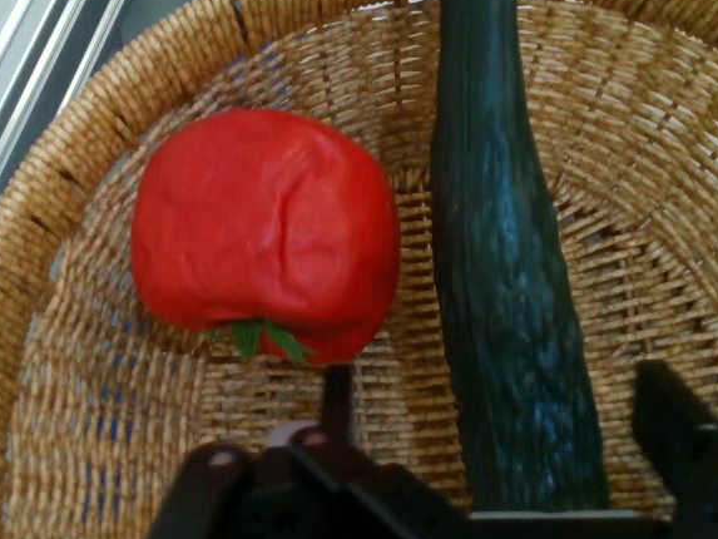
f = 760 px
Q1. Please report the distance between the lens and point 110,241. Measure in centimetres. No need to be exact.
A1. The depth is 23 cm.

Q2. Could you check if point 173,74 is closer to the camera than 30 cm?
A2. yes

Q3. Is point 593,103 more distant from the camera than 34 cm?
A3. no

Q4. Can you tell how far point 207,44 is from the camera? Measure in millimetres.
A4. Estimated at 219 mm.

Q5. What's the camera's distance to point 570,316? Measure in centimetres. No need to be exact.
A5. I'd estimate 19 cm.

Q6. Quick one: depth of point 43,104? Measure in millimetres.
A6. It's about 359 mm away.

